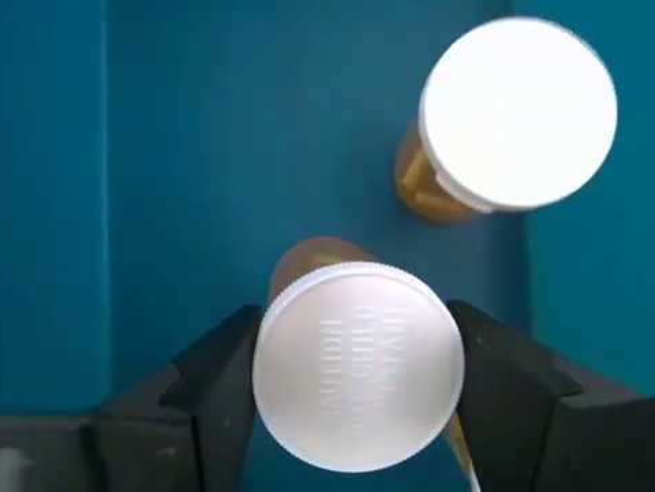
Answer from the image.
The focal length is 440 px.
Prompt: What depth does the camera see the white cap located at 359,365 at in inches? Leave out the unit.
Response: 3.4

Prompt: Tell me the distance from the camera to point 380,60. Measure in inches. Leave out the unit.
Response: 7.1

Prompt: depth of point 380,200
Measure in inches. Leave out the unit.
Response: 7.0

Prompt: Need depth of point 648,197 from the camera. Measure in inches. Leave out the unit.
Response: 4.8

Prompt: Work out how far point 224,417 is from the camera's viewpoint. Measure in inches. Leave out the unit.
Response: 2.9

Prompt: Point 194,290 — depth in inches? Leave out the unit.
Response: 7.0

Prompt: Of point 403,175 and point 8,196, which has the smaller depth?
Response: point 8,196

